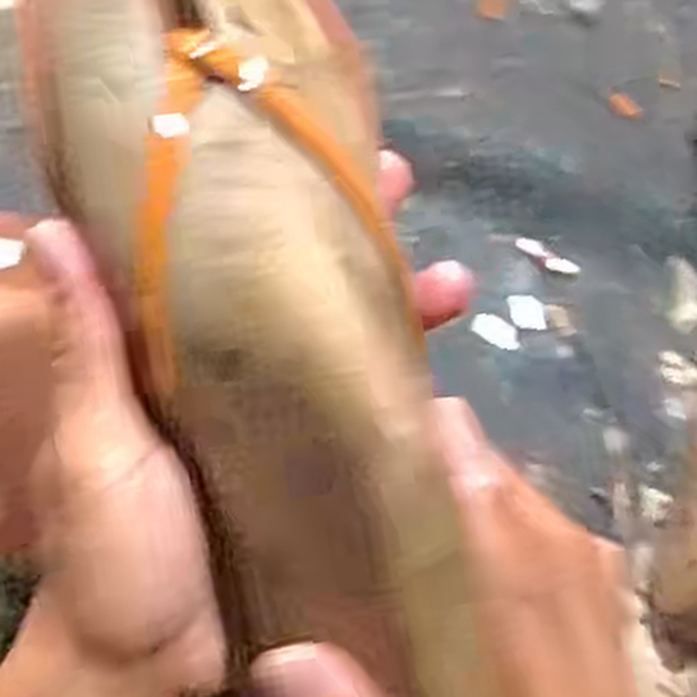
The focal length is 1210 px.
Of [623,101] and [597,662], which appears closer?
[597,662]

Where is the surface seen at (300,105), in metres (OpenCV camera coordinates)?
(-0.012, -0.063, 0.316)

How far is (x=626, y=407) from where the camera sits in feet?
2.228

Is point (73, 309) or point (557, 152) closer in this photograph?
point (73, 309)

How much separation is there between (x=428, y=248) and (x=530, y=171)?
7.8cm

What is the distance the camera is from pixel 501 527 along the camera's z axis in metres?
0.299

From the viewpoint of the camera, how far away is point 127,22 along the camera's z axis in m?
0.305

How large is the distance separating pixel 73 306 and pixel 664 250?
1.508 feet

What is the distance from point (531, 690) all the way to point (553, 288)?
1.402ft

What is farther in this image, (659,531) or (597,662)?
(659,531)

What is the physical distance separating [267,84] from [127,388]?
8.7 cm

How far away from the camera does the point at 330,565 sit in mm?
296

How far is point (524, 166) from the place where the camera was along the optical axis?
0.712 metres

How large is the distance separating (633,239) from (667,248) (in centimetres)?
2.0

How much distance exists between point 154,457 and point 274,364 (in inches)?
2.10

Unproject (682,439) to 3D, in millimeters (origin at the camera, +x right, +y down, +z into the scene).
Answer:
(187, 51, 678)

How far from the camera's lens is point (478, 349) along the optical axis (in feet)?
2.233

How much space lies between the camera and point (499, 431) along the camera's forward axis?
26.33 inches

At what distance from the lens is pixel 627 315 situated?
0.693 m

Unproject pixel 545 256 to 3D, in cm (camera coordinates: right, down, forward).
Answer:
(11.4, -5.3, 69.9)

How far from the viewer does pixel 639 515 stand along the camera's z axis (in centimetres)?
67.1
